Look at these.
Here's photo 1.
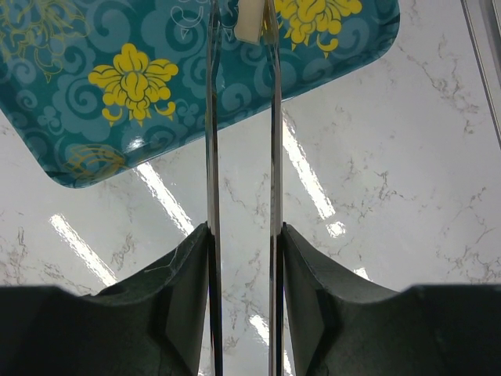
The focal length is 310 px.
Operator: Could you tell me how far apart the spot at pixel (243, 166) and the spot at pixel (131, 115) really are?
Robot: 9.1 centimeters
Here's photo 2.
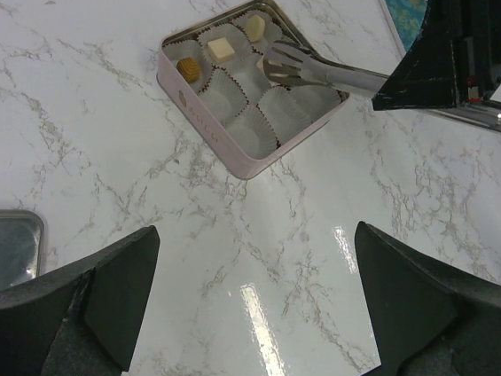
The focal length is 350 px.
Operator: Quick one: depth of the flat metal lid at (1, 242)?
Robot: 32.5 centimeters
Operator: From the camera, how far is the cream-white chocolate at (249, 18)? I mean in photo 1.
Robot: 18.3 centimeters
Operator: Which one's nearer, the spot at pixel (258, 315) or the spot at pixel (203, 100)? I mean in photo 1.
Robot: the spot at pixel (203, 100)
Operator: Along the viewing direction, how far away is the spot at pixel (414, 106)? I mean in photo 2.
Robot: 29.6 centimeters
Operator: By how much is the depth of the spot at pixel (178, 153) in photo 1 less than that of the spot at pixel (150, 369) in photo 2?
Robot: 9.5 centimeters
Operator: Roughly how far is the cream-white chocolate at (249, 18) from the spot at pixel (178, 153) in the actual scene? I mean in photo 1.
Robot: 10.7 centimeters
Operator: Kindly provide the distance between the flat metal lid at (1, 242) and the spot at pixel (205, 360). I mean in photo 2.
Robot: 22.5 centimeters
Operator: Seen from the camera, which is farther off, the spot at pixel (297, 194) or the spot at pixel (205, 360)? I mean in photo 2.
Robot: the spot at pixel (297, 194)
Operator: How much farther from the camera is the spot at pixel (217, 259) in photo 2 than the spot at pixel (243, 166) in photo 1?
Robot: 14.3 centimeters
